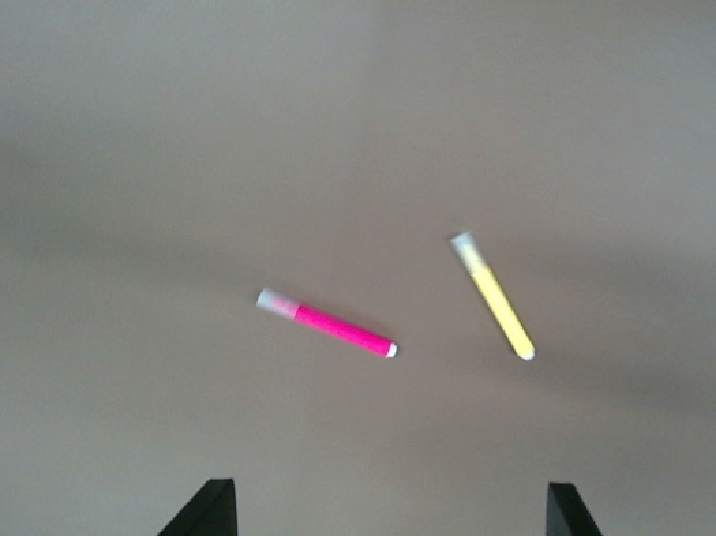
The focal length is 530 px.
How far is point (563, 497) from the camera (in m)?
0.135
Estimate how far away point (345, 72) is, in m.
0.415
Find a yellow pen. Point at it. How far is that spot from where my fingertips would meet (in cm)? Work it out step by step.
Where the fingertips would meet: pixel (396, 495), depth ~ 16.4 cm
Yellow pen: pixel (463, 243), depth ~ 45.9 cm
Forward = object depth - fingertip depth = 45.9 - 16.4 = 29.5 cm
Right of the fingertips ~ 3.8 cm
Down from the fingertips ~ -11.2 cm
Straight-line distance = sqrt(forward**2 + right**2 + down**2) = sqrt(29.5**2 + 3.8**2 + (-11.2)**2) = 31.8 cm
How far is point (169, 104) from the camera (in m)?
0.426
